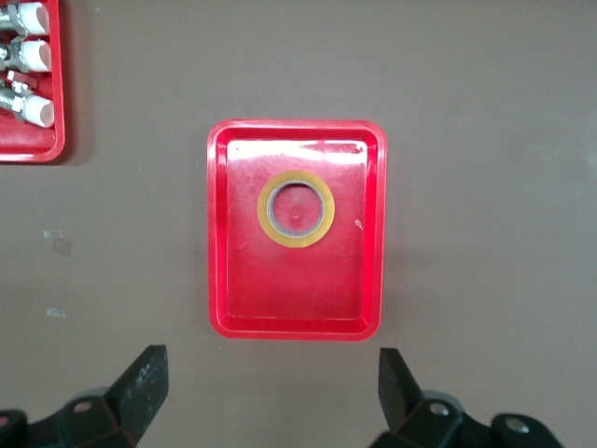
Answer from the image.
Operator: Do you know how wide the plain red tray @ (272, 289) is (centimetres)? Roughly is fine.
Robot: 27 centimetres.
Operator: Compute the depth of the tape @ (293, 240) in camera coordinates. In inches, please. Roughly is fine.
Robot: 21 inches.
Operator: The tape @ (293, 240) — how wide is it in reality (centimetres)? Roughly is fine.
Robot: 12 centimetres.
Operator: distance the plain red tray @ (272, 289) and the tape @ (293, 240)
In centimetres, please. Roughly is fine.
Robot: 10 centimetres.
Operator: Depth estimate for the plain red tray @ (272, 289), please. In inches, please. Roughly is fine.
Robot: 23 inches.
